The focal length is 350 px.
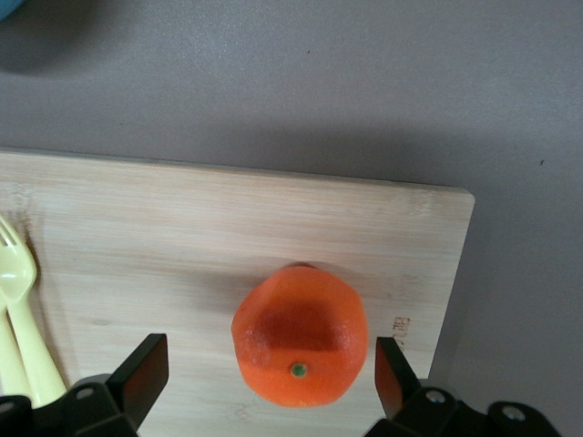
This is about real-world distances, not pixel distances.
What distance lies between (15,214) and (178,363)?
0.14 metres

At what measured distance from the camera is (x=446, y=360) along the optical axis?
0.833 ft

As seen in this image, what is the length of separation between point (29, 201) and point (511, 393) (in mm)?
353

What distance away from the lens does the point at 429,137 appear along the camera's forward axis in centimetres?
20.3

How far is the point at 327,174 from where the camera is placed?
0.21m

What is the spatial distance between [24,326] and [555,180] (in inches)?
13.51

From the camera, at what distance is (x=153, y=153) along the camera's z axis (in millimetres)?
208

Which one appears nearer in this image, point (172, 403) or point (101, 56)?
point (101, 56)

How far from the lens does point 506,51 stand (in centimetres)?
18.9

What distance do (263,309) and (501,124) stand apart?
0.555 feet

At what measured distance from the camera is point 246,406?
0.25m

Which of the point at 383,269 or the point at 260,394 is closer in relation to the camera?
the point at 260,394

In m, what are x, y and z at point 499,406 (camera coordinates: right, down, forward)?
(0.059, 0.053, 0.100)

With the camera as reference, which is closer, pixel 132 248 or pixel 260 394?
pixel 260 394

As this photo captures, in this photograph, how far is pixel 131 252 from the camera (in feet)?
0.70

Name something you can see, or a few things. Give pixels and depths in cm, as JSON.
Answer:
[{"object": "yellow fork", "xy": [18, 274], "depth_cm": 21.3}, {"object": "orange", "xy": [300, 336], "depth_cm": 17.2}]

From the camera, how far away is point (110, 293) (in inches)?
8.77

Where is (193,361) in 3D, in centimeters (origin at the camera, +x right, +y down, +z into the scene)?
(-6.9, 9.5, 24.0)
